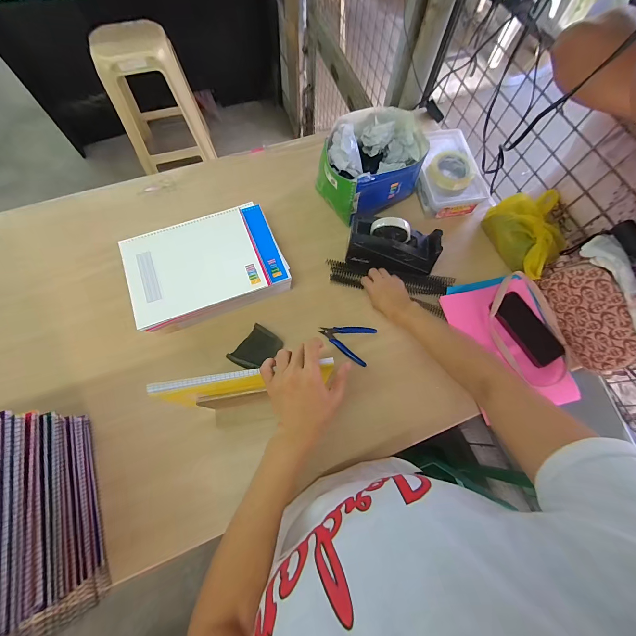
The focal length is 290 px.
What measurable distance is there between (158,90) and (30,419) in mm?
2477

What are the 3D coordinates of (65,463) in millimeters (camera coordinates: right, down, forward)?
(-412, 237, 480)

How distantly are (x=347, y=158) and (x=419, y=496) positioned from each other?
0.67 m

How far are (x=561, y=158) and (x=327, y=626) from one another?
901 millimetres

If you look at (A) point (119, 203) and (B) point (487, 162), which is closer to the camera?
(A) point (119, 203)

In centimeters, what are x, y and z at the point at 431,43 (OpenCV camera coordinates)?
(31.2, -75.2, 80.8)

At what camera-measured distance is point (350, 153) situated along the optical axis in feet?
2.28

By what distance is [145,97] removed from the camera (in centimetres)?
205.9

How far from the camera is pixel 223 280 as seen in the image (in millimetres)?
595

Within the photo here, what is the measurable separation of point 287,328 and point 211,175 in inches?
18.33

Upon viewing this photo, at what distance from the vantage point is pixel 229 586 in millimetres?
310

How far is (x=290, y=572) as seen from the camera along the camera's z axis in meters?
0.23

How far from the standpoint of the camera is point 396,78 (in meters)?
0.94

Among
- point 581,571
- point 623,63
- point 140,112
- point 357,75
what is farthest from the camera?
point 140,112

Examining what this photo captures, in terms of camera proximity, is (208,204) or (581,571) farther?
(208,204)

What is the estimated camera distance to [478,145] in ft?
2.79

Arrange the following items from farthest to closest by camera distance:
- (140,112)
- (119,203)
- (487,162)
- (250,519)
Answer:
(140,112) → (487,162) → (119,203) → (250,519)

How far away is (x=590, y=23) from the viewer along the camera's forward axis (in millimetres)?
472

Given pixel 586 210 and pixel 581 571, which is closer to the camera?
pixel 581 571

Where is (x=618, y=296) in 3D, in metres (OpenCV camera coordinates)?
(0.566, -0.040, 0.555)

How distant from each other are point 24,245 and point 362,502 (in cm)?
92.4

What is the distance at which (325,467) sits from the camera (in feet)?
1.99

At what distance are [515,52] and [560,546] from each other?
93.7 cm
